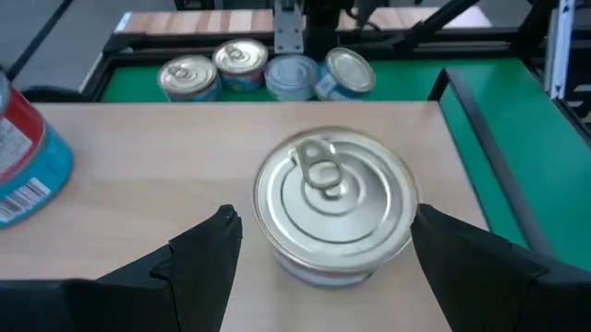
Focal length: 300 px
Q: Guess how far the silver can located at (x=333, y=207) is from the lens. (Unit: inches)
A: 5.9 in.
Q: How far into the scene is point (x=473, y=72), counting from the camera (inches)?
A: 20.4 in.
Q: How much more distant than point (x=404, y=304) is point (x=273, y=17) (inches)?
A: 17.1 in.
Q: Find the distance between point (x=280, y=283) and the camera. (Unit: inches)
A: 6.7 in.
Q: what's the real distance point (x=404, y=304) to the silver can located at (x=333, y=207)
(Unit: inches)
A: 2.7 in.
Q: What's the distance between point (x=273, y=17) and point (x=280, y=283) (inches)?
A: 22.4 in.
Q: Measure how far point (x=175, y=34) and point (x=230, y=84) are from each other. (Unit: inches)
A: 7.8 in.
